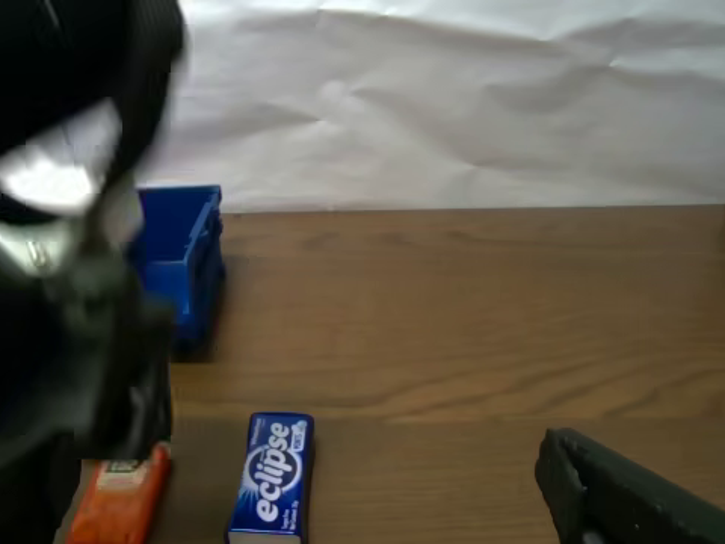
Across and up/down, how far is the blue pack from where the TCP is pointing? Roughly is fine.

1 inch left and 6 inches down

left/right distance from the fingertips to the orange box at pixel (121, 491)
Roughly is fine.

4 inches left

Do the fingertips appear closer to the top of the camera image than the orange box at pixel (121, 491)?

yes

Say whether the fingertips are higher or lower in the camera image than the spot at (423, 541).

higher

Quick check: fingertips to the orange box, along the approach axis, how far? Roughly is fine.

4 inches

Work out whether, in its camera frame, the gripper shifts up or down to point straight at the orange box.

down

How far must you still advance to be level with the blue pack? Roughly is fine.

4 inches

